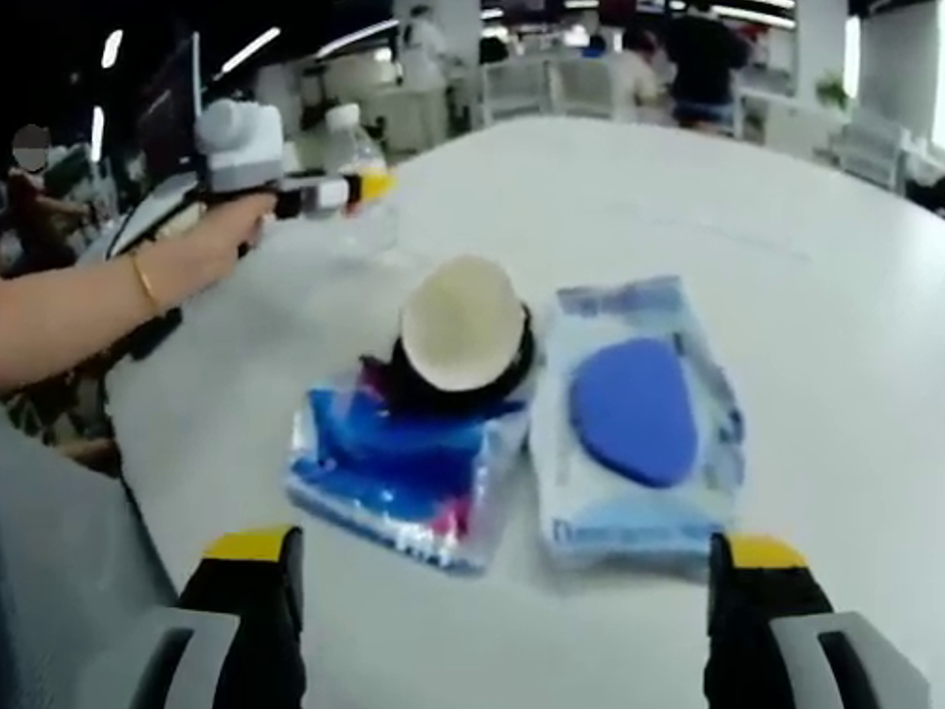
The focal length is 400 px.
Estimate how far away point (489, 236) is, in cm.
43.5
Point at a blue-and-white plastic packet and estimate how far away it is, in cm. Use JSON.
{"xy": [598, 516], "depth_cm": 17.6}
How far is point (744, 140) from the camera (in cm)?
217.8
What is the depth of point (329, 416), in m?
0.223
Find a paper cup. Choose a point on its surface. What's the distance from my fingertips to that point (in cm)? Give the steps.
Where the fingertips would meet: at (532, 522), depth: about 12.8 cm
Paper cup: at (464, 318), depth: about 22.3 cm
Forward = object depth - fingertip depth = 22.3 - 12.8 = 9.5 cm
Right of the fingertips: about -3.1 cm
Down from the fingertips: about -7.8 cm
Distance = sqrt(forward^2 + right^2 + down^2) = sqrt(9.5^2 + (-3.1)^2 + (-7.8)^2) = 12.7 cm
